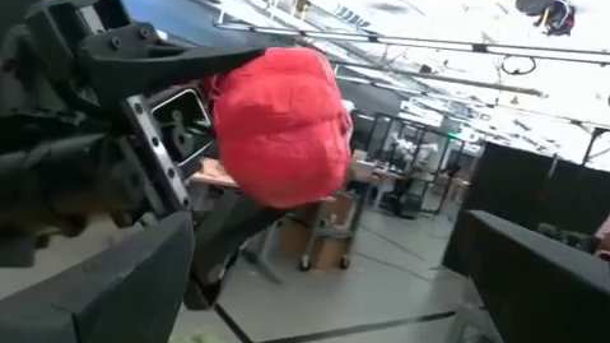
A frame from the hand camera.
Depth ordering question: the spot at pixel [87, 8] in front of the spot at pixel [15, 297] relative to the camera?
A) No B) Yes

A

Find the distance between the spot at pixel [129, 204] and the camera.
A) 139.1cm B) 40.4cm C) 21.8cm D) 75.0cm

C

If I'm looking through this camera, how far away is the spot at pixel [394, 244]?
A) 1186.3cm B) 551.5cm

B

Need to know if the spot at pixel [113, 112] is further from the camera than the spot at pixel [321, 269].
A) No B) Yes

A

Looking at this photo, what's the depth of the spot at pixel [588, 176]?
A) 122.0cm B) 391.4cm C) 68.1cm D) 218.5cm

B

